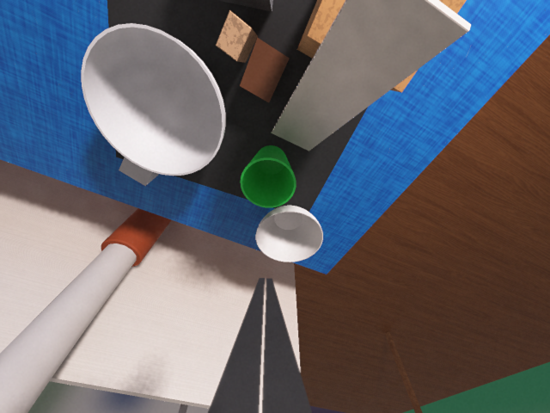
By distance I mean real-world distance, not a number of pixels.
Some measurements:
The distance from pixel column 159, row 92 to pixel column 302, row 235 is 348 mm.
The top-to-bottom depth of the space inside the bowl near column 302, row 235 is 61 mm.
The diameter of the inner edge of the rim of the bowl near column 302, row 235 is 120 mm.
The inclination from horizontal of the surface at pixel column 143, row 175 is 0°.
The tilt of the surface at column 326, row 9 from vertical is 90°.
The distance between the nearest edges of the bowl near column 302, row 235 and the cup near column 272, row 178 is 31 mm.
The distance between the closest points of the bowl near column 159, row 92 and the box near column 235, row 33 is 23 mm.
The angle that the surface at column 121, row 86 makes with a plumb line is 38°.
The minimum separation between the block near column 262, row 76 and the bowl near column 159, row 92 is 28 mm.
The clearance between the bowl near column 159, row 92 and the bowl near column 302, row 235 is 129 mm.
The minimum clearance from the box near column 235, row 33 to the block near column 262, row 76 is 4 mm.
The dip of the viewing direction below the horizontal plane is 57°.
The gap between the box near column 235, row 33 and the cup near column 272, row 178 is 110 mm.
